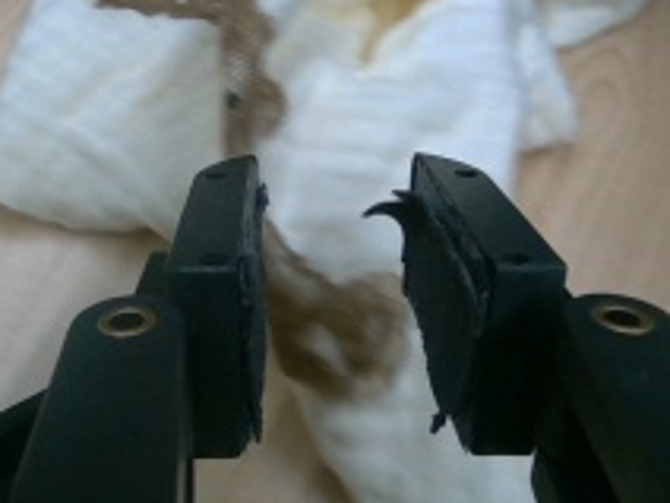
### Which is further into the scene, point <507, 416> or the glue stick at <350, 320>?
No glue stick in view, so I can't say.

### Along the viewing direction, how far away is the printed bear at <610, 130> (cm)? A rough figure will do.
There isn't a printed bear in this view.

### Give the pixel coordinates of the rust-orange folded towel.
I don't see any rust-orange folded towel in this image.

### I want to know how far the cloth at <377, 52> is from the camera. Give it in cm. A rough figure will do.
Approx. 14 cm.

